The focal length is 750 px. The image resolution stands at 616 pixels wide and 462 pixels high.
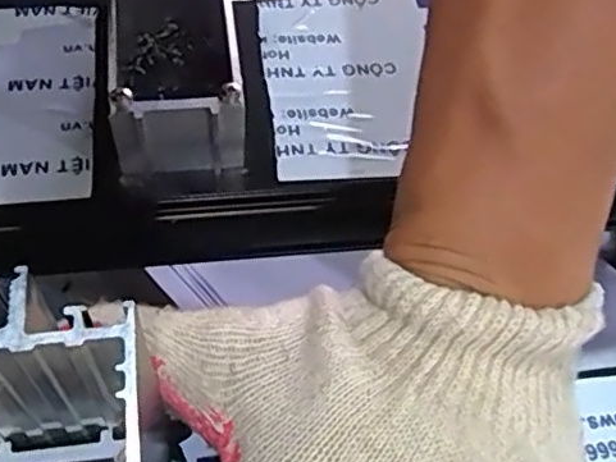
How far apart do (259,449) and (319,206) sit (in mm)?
124

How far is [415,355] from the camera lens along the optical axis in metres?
0.192

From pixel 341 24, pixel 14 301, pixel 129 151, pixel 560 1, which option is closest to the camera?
pixel 14 301

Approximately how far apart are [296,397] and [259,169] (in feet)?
0.366

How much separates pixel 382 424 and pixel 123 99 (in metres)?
0.134

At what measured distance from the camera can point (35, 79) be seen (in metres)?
0.289

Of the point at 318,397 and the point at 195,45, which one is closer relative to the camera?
the point at 318,397

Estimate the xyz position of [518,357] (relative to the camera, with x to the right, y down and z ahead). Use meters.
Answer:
(0.053, 0.032, 0.193)

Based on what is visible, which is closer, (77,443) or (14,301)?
(14,301)

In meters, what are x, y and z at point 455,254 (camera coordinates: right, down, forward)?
(0.039, 0.006, 0.197)

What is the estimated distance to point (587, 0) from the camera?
0.591 ft

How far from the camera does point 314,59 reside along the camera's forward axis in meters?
0.306

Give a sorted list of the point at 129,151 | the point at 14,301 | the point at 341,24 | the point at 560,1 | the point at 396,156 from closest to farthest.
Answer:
the point at 14,301
the point at 560,1
the point at 129,151
the point at 396,156
the point at 341,24

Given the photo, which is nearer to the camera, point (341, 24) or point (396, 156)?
point (396, 156)

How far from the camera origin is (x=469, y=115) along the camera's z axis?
19.2cm

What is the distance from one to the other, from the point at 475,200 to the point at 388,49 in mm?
136

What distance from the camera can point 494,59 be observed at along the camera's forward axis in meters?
0.187

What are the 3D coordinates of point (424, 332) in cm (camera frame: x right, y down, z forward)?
(3.0, 2.6, 19.2)

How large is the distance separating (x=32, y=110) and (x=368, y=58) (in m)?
0.135

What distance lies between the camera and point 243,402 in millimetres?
190

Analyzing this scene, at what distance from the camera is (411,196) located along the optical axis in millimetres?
206

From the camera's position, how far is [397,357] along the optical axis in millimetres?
193
